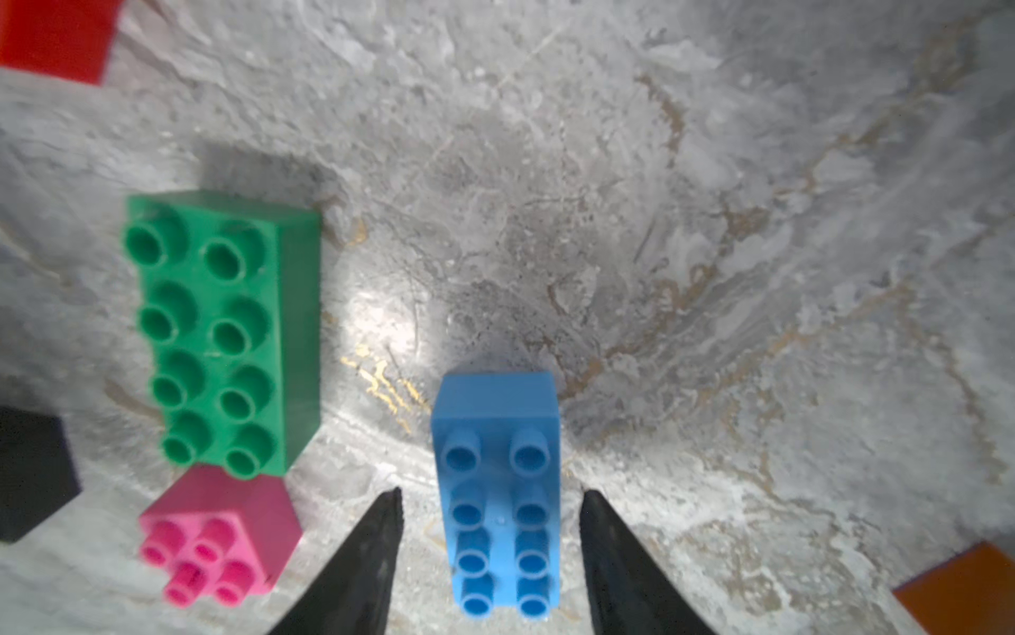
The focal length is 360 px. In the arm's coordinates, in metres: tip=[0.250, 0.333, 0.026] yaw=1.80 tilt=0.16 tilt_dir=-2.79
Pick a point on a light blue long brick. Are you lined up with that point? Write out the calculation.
Light blue long brick: pixel (497, 527)
Where the gripper would land: (494, 513)
Error right in the picture ≈ 0.001 m
Error up in the picture ≈ 0.001 m
Picture right, in the arm's axes = (cos(yaw), sin(yaw)) = (cos(1.80), sin(1.80)) = (-0.227, 0.974)
Picture up, in the arm's axes = (-sin(yaw), cos(yaw)) = (-0.974, -0.227)
Move = error right · picture right + error up · picture up = 0.001 · (-0.227, 0.974) + 0.001 · (-0.974, -0.227) = (-0.001, 0.001) m
New position = tip + move = (0.250, 0.333) + (-0.001, 0.001) = (0.249, 0.334) m
Distance to move = √((-0.001)² + 0.001²) = 0.001 m
Lined up (within 0.02 m)? 0.001 < 0.02, so yes
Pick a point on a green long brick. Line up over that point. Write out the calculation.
Green long brick: pixel (219, 330)
Where the gripper would land: (494, 513)
Error right in the picture ≈ -0.061 m
Error up in the picture ≈ 0.049 m
Picture right, in the arm's axes = (cos(yaw), sin(yaw)) = (cos(1.80), sin(1.80)) = (-0.227, 0.974)
Picture up, in the arm's axes = (-sin(yaw), cos(yaw)) = (-0.974, -0.227)
Move = error right · picture right + error up · picture up = -0.061 · (-0.227, 0.974) + 0.049 · (-0.974, -0.227) = (-0.034, -0.071) m
New position = tip + move = (0.250, 0.333) + (-0.034, -0.071) = (0.216, 0.262) m
Distance to move = √((-0.034)² + (-0.071)²) = 0.079 m
Lined up before the move (within 0.02 m)? 0.079 ≥ 0.02, so no
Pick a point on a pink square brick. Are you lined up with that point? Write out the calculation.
Pink square brick: pixel (219, 533)
Where the gripper would land: (494, 513)
Error right in the picture ≈ -0.078 m
Error up in the picture ≈ -0.009 m
Picture right, in the arm's axes = (cos(yaw), sin(yaw)) = (cos(1.80), sin(1.80)) = (-0.227, 0.974)
Picture up, in the arm's axes = (-sin(yaw), cos(yaw)) = (-0.974, -0.227)
Move = error right · picture right + error up · picture up = -0.078 · (-0.227, 0.974) + (-0.009) · (-0.974, -0.227) = (0.026, -0.074) m
New position = tip + move = (0.250, 0.333) + (0.026, -0.074) = (0.276, 0.259) m
Distance to move = √(0.026² + (-0.074)²) = 0.078 m
Lined up (within 0.02 m)? 0.078 ≥ 0.02, so no
